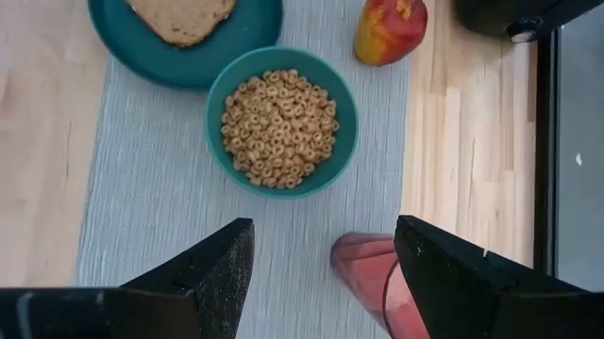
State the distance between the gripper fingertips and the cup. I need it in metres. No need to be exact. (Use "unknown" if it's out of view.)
Roughly 0.14 meters.
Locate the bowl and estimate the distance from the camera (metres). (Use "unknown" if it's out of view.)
<281, 120>, 0.31 meters
